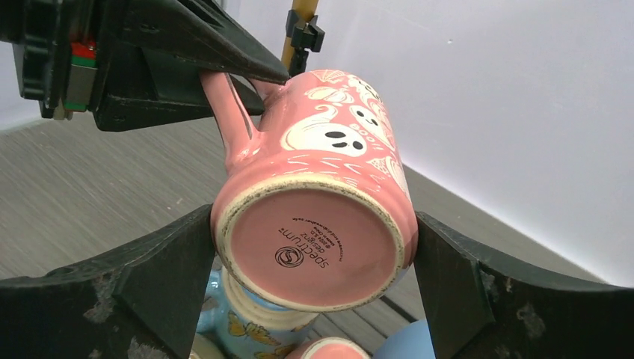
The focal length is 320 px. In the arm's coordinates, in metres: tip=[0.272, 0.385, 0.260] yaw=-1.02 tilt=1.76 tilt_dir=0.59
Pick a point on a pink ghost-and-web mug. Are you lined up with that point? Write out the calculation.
Pink ghost-and-web mug: pixel (329, 142)
Spot straight below the gripper: (312, 217)
Offset right in the image ≈ -0.003 m
Offset up in the image ≈ -0.002 m
Image right, in the arm's axes = (cos(yaw), sin(yaw)) = (cos(-1.02), sin(-1.02)) = (0.523, -0.852)
Image up, in the arm's axes = (-sin(yaw), cos(yaw)) = (0.852, 0.523)
Move = offset right × image right + offset up × image up = -0.003 × (0.523, -0.852) + (-0.002) × (0.852, 0.523) = (-0.003, 0.002) m
New position = tip + move = (0.272, 0.385) + (-0.003, 0.002) = (0.269, 0.387) m
Length of the move = √((-0.003)² + 0.002²) = 0.004 m
Lined up (within 0.02 m)? 0.004 < 0.02, so yes
